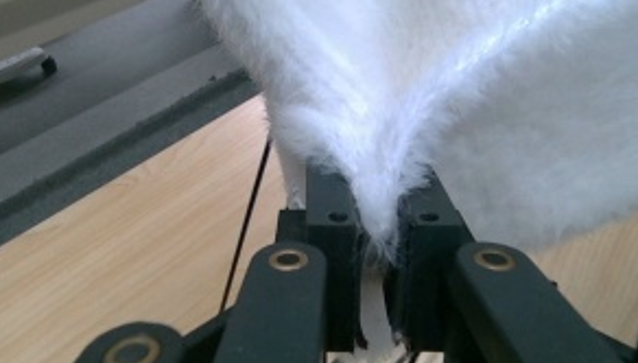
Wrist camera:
viewer distance to point 481,55	100 mm.
distance camera to point 394,173	96 mm.
point 213,309 range from camera	375 mm.
